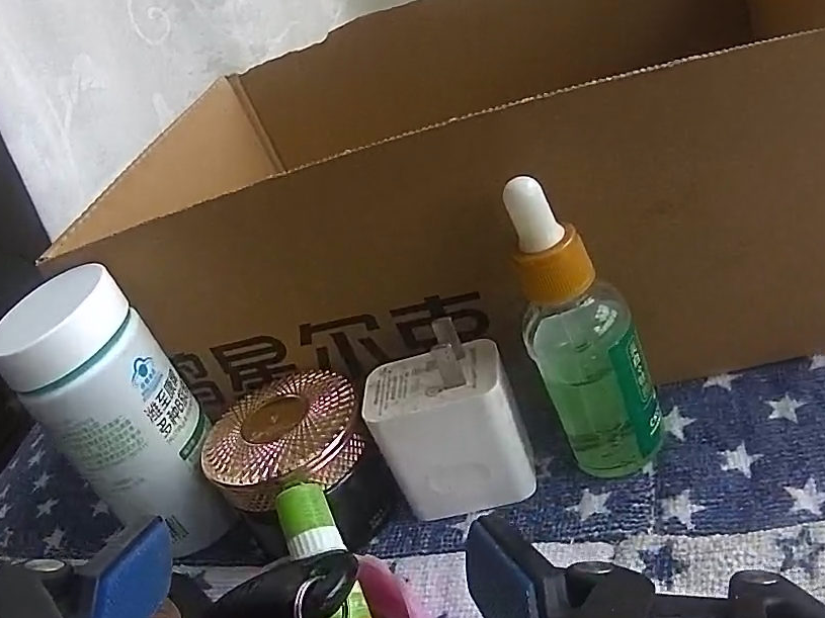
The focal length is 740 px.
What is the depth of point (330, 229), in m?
0.238
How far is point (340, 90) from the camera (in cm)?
42.2
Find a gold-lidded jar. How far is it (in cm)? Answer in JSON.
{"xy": [302, 429], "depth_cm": 24.8}
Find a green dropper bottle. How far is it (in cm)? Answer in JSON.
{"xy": [582, 347], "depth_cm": 21.0}
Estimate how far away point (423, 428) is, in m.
0.230
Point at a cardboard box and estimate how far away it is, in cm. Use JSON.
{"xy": [712, 96], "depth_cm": 17.8}
